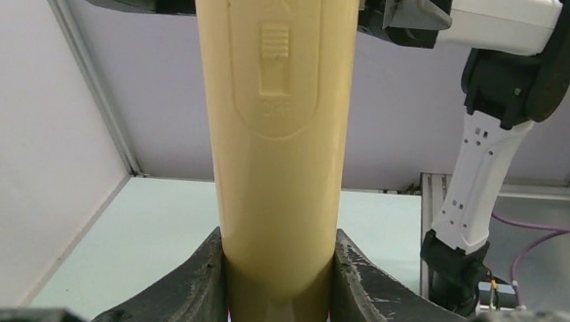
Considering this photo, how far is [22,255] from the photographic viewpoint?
0.797m

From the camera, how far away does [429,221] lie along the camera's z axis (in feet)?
2.667

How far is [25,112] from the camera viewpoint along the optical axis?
31.73 inches

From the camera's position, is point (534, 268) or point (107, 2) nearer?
point (107, 2)

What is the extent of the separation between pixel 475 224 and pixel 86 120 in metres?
0.833

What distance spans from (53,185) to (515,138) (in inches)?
33.30

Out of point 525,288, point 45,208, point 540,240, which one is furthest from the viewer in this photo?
point 45,208

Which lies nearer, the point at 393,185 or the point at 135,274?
the point at 135,274

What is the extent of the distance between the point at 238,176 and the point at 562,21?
42.6 cm

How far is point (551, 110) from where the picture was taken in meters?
0.452

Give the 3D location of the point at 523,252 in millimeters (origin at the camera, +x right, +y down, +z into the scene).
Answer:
(419, 161, 720)

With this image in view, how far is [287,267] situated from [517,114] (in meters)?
0.424

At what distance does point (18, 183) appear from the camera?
78.9 cm

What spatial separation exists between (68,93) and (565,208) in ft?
3.407

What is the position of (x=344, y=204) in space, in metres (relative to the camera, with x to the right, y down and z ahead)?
(0.126, 0.093, 0.882)

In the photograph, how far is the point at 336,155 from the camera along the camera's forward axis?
0.324 feet

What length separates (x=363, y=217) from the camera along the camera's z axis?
84.6cm

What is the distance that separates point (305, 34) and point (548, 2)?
40.0 cm

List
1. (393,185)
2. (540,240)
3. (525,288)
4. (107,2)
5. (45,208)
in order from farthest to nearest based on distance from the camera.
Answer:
(393,185) > (45,208) > (540,240) > (525,288) > (107,2)

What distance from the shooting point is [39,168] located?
837 millimetres

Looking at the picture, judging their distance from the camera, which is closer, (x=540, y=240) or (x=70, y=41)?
(x=540, y=240)

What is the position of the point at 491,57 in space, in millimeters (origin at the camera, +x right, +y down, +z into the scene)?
(221, -110, 452)

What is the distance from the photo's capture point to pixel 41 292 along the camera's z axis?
0.798 metres
